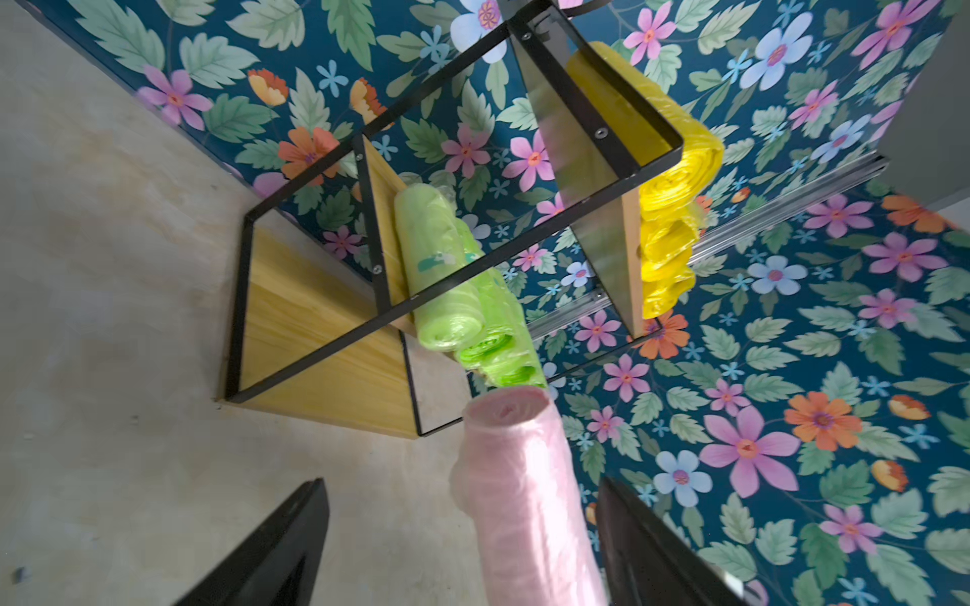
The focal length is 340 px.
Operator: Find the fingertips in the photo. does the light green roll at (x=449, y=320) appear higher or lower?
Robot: The light green roll at (x=449, y=320) is higher in the photo.
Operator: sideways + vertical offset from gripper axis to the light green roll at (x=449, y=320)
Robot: It's 1 centimeter left and 3 centimeters down in the gripper's frame.
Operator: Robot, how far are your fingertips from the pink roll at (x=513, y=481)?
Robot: It measures 7 centimeters.
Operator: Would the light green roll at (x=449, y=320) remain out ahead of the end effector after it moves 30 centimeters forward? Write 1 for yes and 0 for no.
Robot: 0
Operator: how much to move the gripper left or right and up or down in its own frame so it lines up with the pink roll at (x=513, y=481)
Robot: To line the gripper up with the pink roll at (x=513, y=481) in its own frame, it should move 2 centimeters right and 5 centimeters down.
